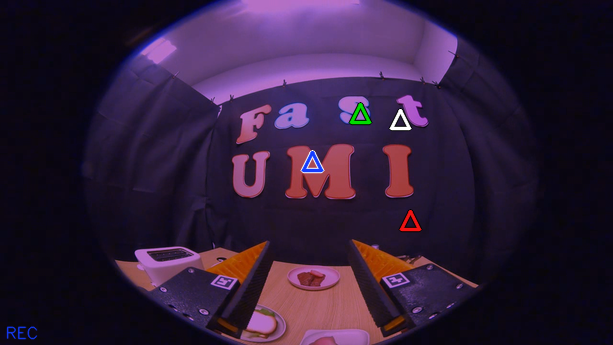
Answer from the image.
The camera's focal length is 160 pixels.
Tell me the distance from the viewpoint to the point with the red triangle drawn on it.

about 67.4 centimetres

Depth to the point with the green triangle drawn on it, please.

about 84.8 centimetres

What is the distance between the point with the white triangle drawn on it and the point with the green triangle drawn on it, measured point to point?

about 24.9 centimetres

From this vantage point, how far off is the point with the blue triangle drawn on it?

about 86.3 centimetres

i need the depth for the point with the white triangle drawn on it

about 77.6 centimetres

